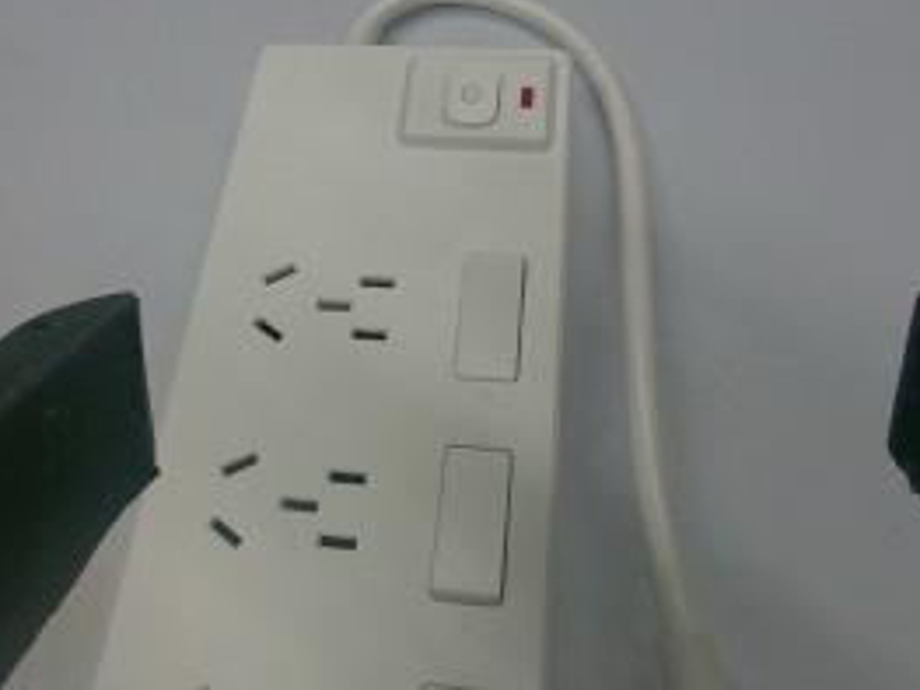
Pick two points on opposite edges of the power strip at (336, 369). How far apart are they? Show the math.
Physical size ≈ 8.5 cm
Edge pixels: (181, 361), (558, 381)
Apparent size = √((558 - 181)² + (381 - 361)²) = 378 px
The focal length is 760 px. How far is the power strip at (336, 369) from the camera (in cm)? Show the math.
Depth = focal length × physical size / apparent size = 760 × 8.5 / 378 = 17.1 cm
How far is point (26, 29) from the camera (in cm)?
25.7
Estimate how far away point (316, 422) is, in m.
0.163
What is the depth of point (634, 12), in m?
0.234
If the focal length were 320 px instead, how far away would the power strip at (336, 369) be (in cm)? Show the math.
Depth = focal length × physical size / apparent size = 320 × 8.5 / 378 = 7.2 cm
